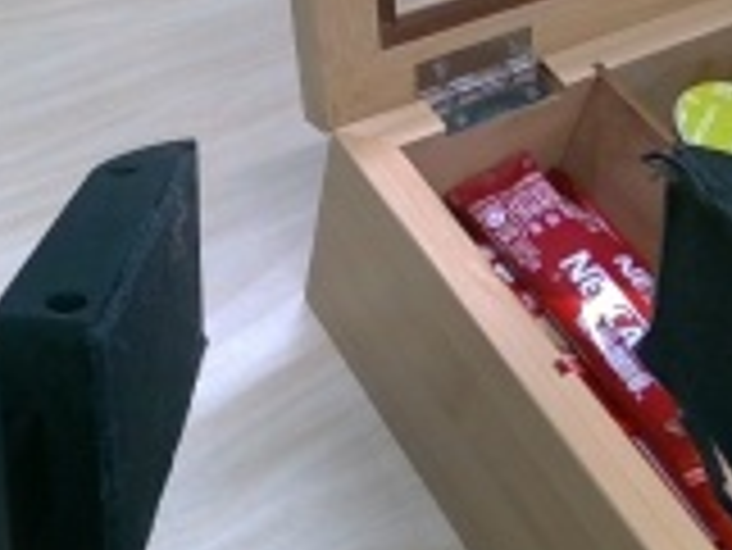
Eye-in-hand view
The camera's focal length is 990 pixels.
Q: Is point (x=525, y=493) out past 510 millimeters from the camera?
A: no
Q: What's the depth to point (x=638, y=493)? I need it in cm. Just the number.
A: 19.6
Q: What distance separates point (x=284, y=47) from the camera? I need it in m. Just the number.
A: 0.366
